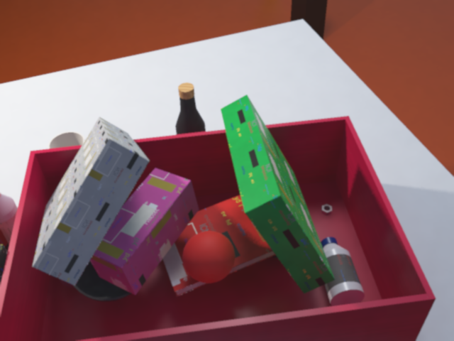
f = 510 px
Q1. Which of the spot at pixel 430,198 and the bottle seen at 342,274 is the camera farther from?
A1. The spot at pixel 430,198

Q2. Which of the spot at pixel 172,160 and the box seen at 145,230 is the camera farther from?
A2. The spot at pixel 172,160

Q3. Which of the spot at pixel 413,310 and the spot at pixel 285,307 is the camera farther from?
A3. The spot at pixel 285,307

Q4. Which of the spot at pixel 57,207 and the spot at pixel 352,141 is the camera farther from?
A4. The spot at pixel 352,141

